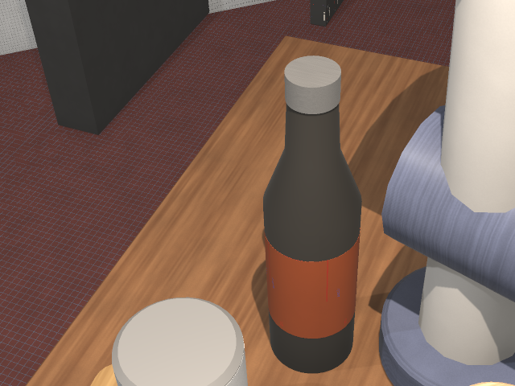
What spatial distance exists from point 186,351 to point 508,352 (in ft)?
0.703

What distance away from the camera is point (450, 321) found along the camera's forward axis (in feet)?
1.621

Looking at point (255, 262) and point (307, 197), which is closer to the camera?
point (307, 197)

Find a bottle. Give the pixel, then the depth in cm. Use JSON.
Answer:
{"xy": [312, 226], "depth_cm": 45.9}

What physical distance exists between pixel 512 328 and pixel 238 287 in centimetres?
21.2

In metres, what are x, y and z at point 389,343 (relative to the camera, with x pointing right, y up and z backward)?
(0.088, -0.101, -0.531)

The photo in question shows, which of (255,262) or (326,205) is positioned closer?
(326,205)

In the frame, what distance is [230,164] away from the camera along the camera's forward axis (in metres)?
0.724

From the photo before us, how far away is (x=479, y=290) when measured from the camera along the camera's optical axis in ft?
1.526

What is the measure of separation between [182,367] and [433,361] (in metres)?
0.177

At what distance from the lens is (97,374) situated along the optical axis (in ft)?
1.841

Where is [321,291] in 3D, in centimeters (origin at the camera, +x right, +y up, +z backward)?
(4.0, -6.1, -49.5)

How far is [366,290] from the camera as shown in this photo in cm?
60.7

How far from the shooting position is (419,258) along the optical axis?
2.065 feet

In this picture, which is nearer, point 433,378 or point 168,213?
point 433,378

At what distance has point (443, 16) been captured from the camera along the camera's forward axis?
2.663m

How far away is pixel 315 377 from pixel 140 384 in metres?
0.166

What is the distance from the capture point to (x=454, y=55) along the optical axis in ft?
1.254
